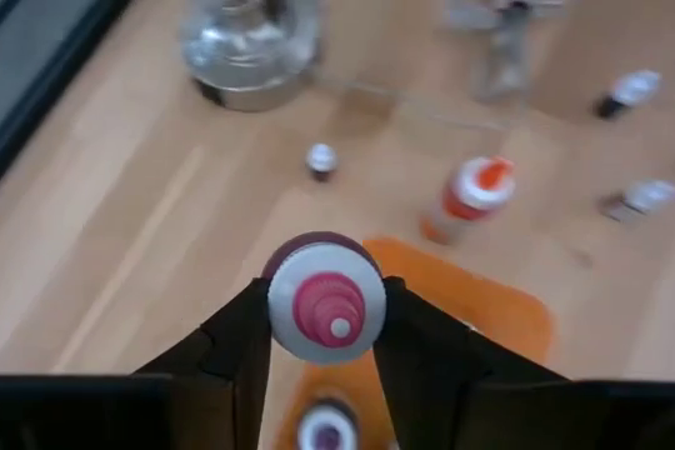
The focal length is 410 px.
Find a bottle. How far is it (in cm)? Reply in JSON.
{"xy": [478, 191], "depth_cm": 23.6}
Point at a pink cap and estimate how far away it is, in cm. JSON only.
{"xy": [328, 298], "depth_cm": 8.6}
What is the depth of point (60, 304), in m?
0.345
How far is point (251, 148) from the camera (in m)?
0.364
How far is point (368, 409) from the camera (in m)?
0.297
